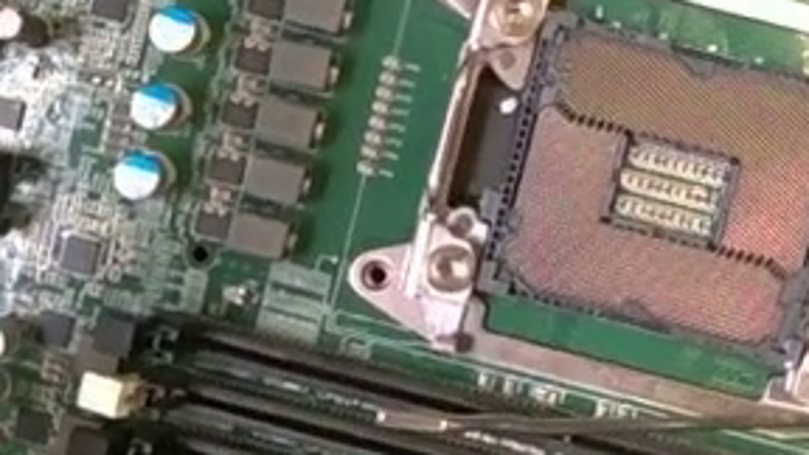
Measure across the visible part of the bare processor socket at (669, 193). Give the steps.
Actual size ≈ 4.9 cm
Edge pixels: (637, 324), (704, 54)
Apparent size = √((704 - 637)² + (324 - 54)²) = 278 px
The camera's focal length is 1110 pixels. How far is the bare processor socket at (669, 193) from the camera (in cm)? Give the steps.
Depth = focal length · actual size / apparent size = 1110 · 4.9 / 278 = 19.6 cm
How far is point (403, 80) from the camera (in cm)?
20.0
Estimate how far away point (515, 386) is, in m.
0.203
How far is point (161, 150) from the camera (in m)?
0.203
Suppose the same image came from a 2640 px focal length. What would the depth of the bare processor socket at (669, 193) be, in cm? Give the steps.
Depth = focal length · actual size / apparent size = 2640 · 4.9 / 278 = 46.5 cm
